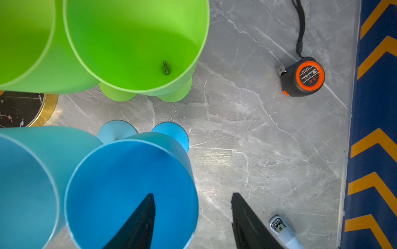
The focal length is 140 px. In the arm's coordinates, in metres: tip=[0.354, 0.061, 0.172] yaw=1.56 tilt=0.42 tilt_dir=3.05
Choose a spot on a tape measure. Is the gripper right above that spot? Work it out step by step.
Tape measure: at (305, 76)
Where the gripper would land: (189, 145)
Error right in the picture: about 0.186 m
Error up in the picture: about 0.109 m
Picture right, in the arm's axes = (cos(yaw), sin(yaw)) = (cos(1.56), sin(1.56)) = (0.011, 1.000)
Picture up, in the arm's axes = (-sin(yaw), cos(yaw)) = (-1.000, 0.011)
Move = error right * picture right + error up * picture up = 0.186 * (0.011, 1.000) + 0.109 * (-1.000, 0.011) = (-0.107, 0.187) m
New position = tip + move = (0.354, 0.061) + (-0.107, 0.187) = (0.247, 0.248) m
Length of the move = sqrt((-0.107)^2 + 0.187^2) = 0.215 m
Lined up (within 0.02 m)? 0.215 >= 0.02, so no
